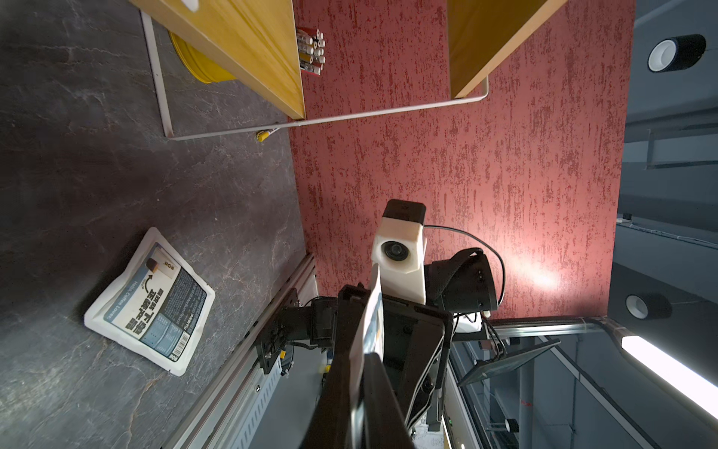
To center on the bag at (150, 311), the arm must translate left.
The forward distance from the fingertips along the approach axis to the bag at (150, 311) is 12 cm.
